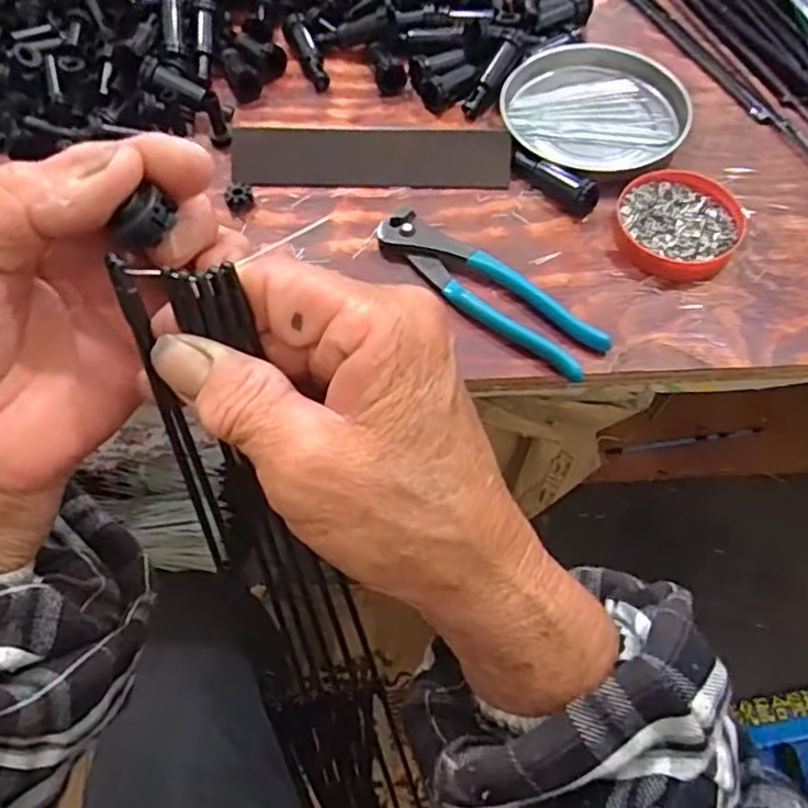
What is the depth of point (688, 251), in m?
0.453
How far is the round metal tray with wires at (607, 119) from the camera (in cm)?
51.8
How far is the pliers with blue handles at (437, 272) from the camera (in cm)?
43.9
